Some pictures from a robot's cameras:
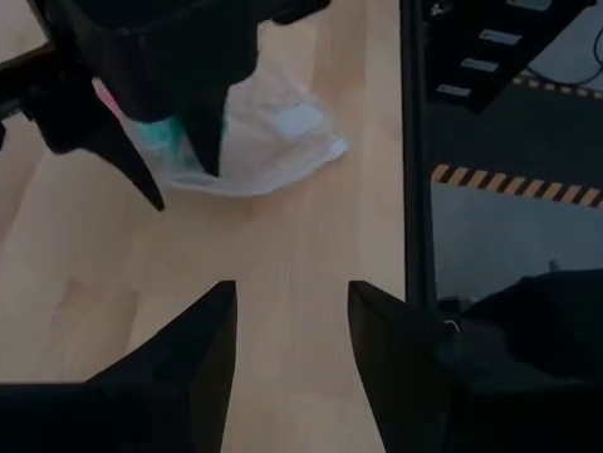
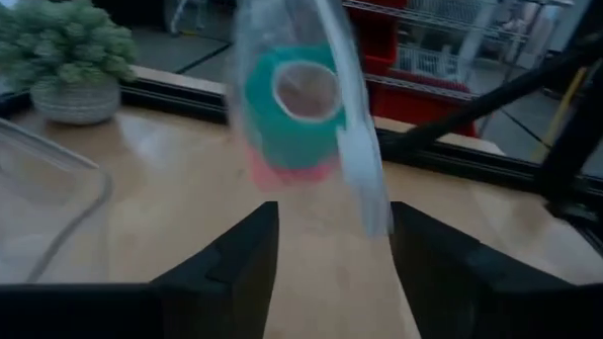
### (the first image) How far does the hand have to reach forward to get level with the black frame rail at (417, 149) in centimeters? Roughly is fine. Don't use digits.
twenty-two centimetres

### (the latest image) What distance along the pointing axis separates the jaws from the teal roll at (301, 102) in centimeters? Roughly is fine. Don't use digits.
three centimetres

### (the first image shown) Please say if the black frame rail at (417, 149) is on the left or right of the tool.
right

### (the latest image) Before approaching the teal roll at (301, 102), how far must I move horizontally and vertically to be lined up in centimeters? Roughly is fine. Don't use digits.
one centimetre to the left, then three centimetres up

